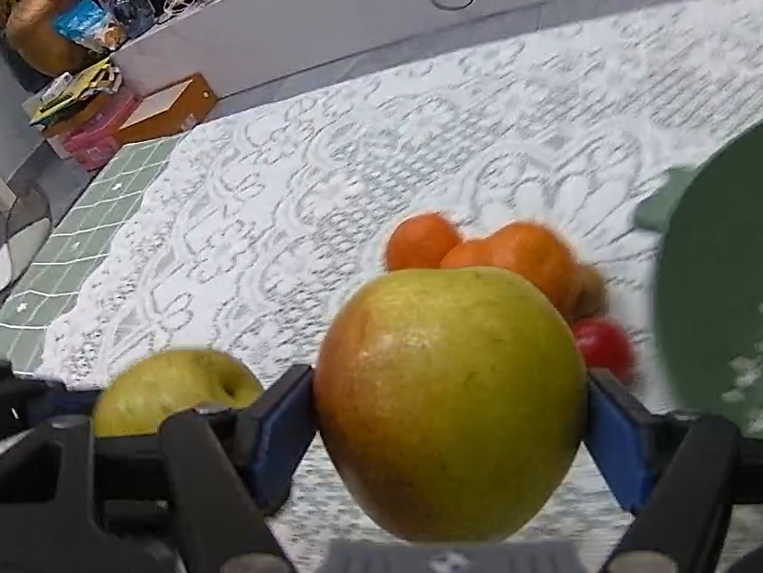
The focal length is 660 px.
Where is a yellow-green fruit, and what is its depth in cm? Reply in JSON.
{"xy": [448, 380], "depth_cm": 11.2}
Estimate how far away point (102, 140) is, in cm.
196.9
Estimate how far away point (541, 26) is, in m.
1.493
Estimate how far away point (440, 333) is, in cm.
11.5
